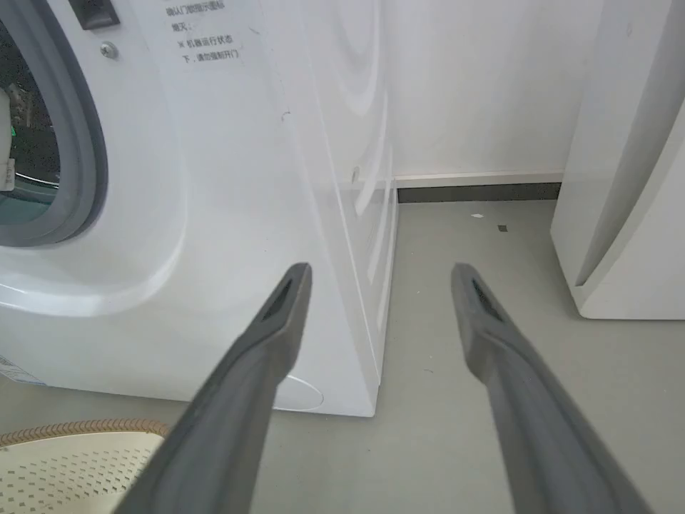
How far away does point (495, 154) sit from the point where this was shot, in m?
0.695 meters
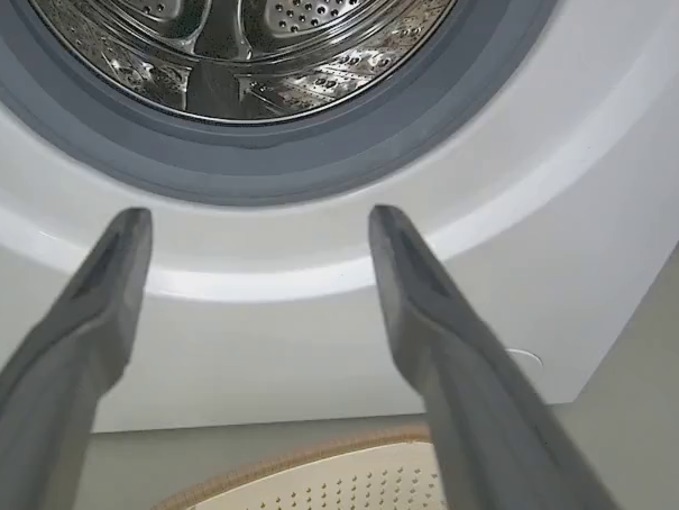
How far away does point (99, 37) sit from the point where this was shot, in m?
0.386 meters
